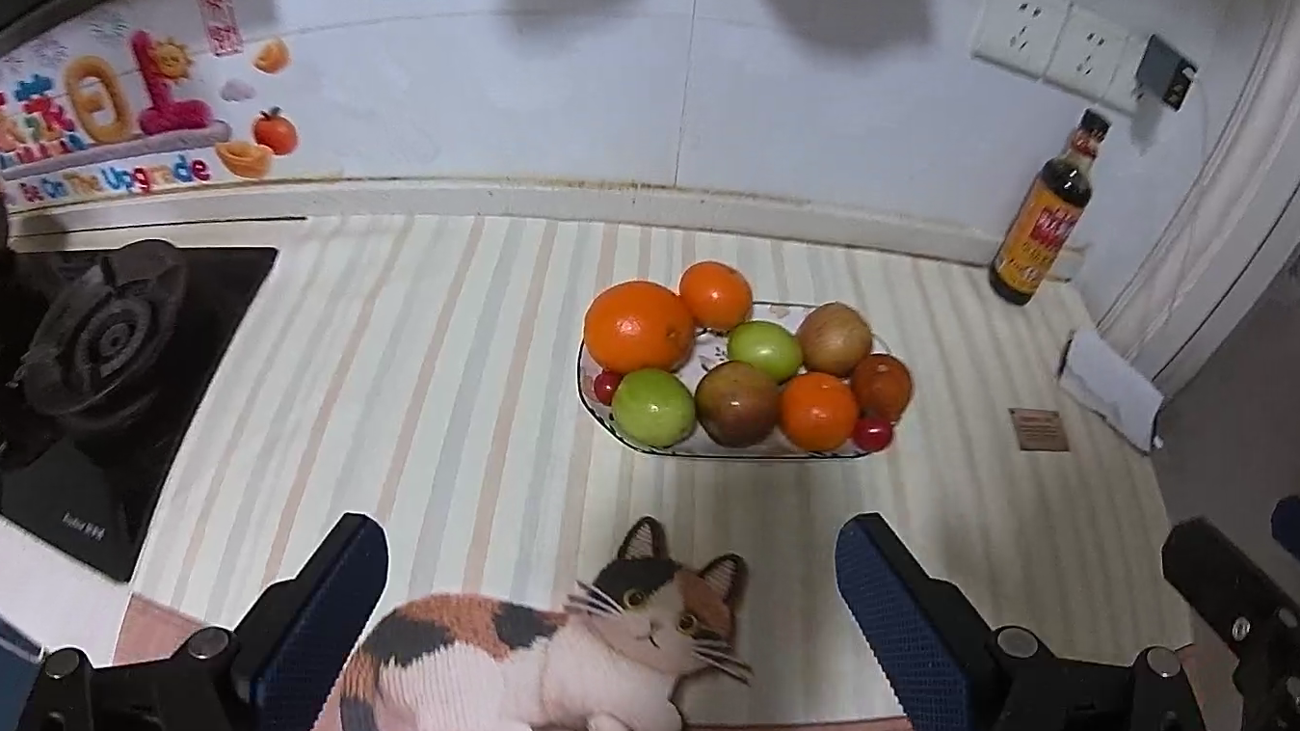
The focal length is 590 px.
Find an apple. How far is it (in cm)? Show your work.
Location: (761, 345)
Edge pixels: (732, 331), (800, 364)
Size in pixels = √((800 - 732)² + (364 - 331)²) = 76 px
True size ≈ 6.2 cm
Depth = focal length · true size / size in pixels = 590 · 6.2 / 76 = 48.1 cm
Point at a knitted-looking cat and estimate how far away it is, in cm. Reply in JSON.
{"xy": [484, 672], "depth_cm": 35.3}
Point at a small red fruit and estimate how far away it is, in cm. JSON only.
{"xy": [275, 132], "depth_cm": 56.5}
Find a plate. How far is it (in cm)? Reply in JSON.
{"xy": [708, 345], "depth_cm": 52.2}
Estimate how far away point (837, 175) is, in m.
0.57
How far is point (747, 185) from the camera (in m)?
0.60
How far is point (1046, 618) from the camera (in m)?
0.36
